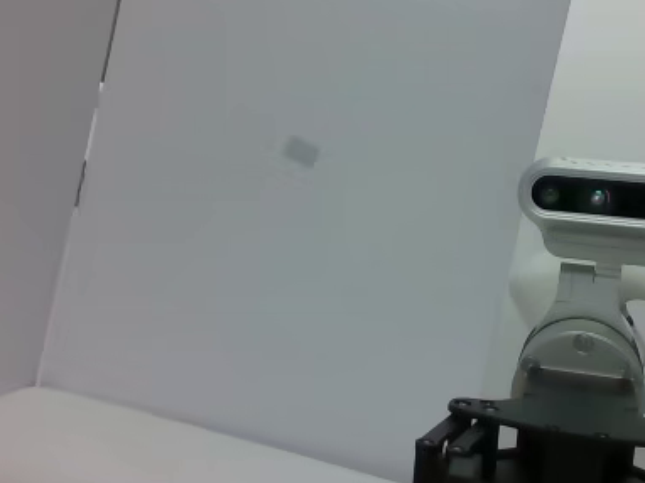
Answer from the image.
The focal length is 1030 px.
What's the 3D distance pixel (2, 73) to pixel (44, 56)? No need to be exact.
0.06 metres
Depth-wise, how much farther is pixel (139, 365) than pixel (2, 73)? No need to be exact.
0.15 metres
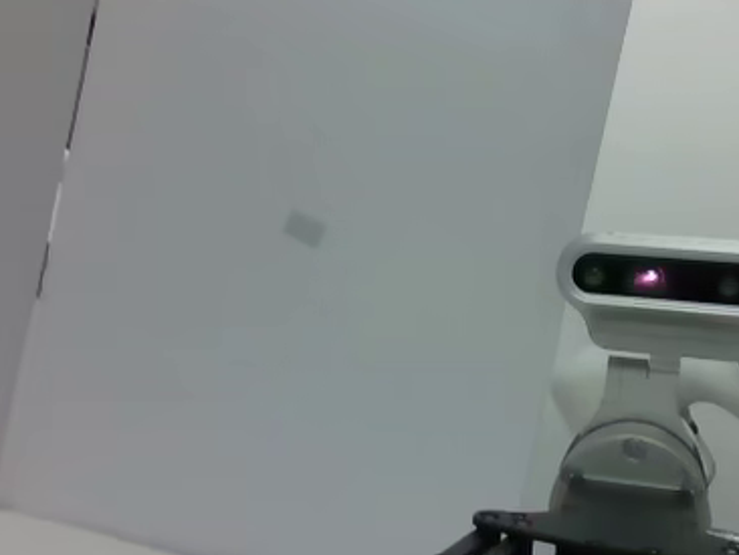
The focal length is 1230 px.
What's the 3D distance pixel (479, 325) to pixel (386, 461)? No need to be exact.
0.12 metres
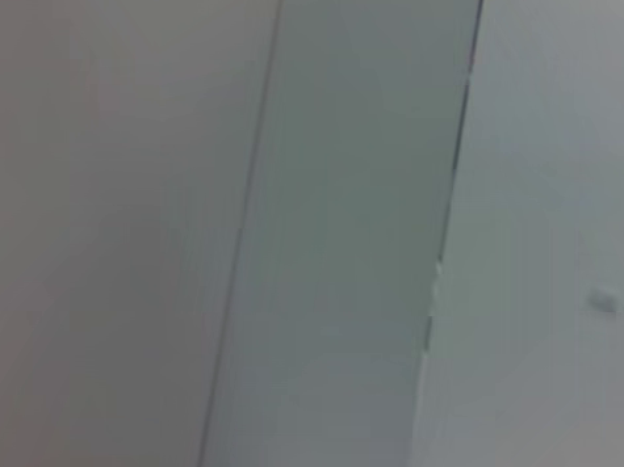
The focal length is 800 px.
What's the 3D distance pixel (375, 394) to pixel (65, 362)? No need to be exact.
0.46 metres
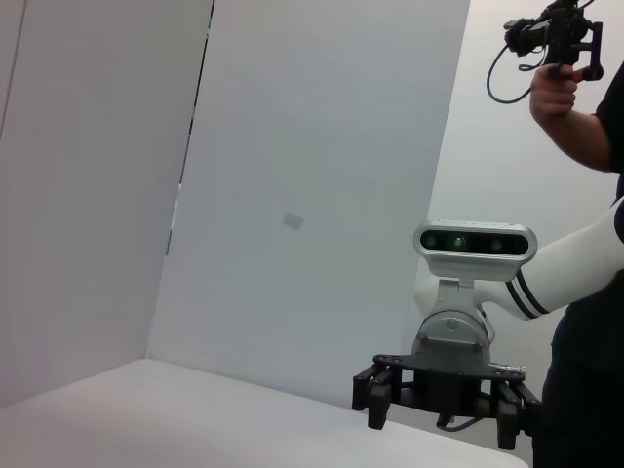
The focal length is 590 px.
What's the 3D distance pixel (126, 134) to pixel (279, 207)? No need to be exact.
0.26 metres
